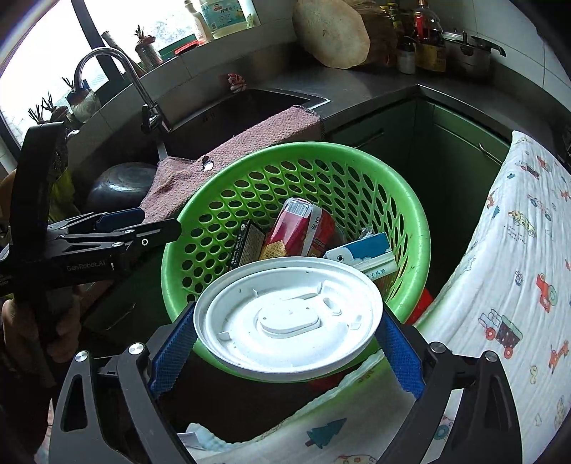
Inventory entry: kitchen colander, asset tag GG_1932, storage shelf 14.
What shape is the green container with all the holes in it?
It is round, like a bowl.
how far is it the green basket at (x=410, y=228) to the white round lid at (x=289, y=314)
0.136m
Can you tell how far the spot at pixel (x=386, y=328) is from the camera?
0.092m
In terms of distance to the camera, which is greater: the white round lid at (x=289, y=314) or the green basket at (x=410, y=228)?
the green basket
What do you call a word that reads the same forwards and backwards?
It is called a palindrome.
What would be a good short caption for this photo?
Gripper holding a lid by a green basket
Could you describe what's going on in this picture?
Black gripper fingers are holding a clear-rimmed white lid in front of a green perforated basket with a few items inside, including a red can. Behind it is a kitchen with a dark counter, a sink with a curved faucet and a pinkish cloth. A white cloth with a colorful printed pattern covers a surface on the right.
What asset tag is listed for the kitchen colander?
The asset tag listed is GG_1932.
